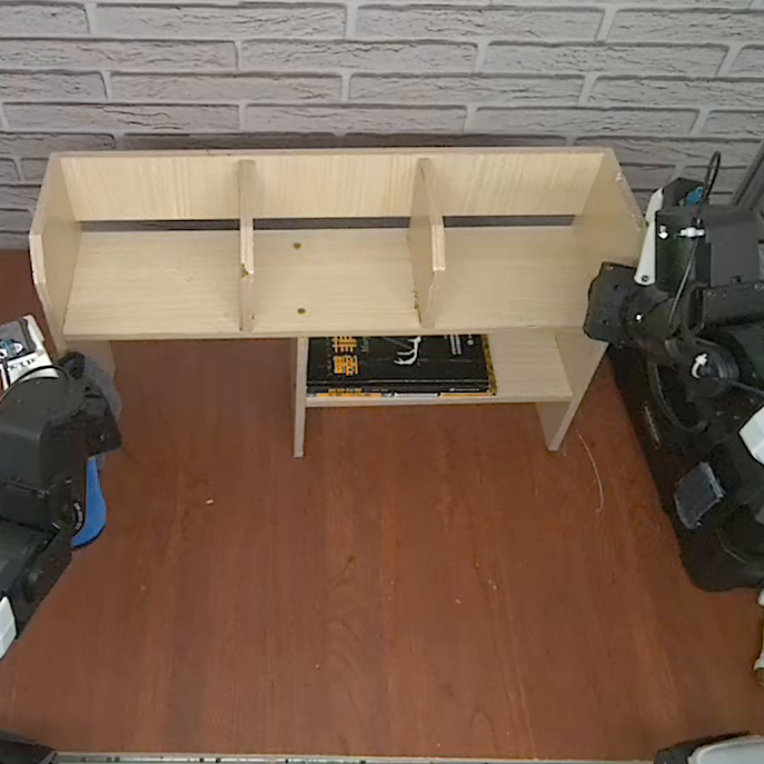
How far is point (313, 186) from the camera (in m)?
0.847
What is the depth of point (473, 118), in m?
1.085
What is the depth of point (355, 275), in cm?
88.1
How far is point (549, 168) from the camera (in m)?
0.840
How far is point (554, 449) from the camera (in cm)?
101.6
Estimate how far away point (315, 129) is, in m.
1.095
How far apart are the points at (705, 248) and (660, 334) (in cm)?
8.0
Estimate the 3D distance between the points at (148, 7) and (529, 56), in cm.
47.3
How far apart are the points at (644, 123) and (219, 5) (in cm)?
58.7
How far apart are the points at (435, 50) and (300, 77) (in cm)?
17.1
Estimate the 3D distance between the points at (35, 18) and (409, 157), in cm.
49.8
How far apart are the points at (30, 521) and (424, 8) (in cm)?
73.8
